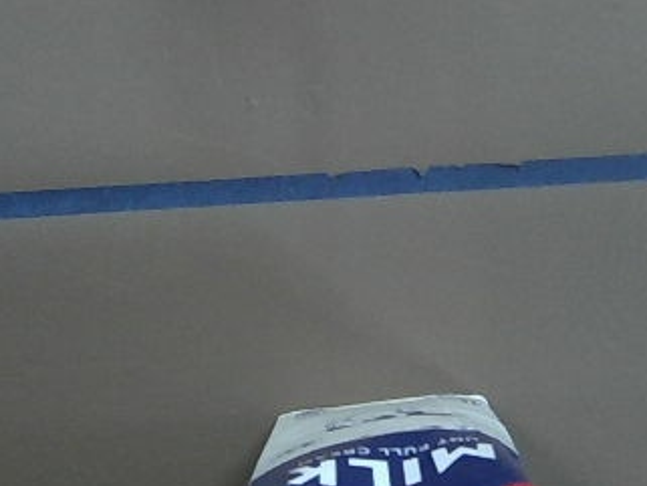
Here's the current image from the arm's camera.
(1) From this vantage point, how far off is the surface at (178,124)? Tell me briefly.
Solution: Roughly 343 mm from the viewpoint.
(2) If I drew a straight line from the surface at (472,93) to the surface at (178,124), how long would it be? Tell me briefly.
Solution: Somewhere around 108 mm.
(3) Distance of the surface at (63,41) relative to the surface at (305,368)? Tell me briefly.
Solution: Around 149 mm.
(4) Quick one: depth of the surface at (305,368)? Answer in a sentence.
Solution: The surface at (305,368) sits about 340 mm away.
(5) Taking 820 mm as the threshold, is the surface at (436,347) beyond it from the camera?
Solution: no
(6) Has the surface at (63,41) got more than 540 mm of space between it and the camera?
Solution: no
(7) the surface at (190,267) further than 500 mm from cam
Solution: no
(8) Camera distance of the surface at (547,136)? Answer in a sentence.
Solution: The depth is 337 mm.
